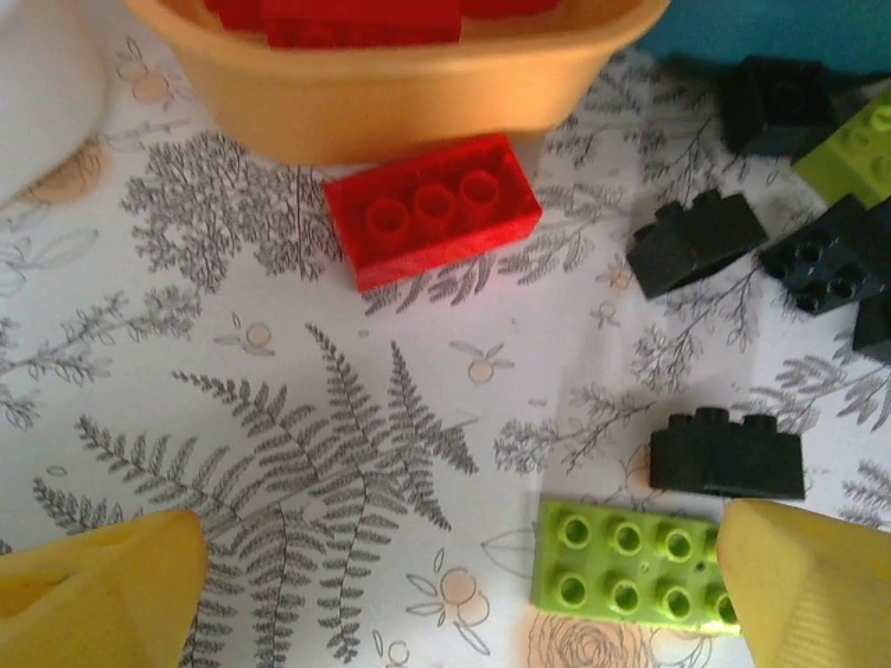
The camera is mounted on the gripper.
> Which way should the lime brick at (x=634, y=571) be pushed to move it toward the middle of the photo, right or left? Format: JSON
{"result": "left"}
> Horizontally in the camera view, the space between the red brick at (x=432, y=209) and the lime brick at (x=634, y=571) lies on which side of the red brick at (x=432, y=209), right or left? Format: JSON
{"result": "right"}
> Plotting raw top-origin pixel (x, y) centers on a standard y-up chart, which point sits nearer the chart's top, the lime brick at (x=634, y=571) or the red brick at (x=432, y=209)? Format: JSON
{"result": "the lime brick"}
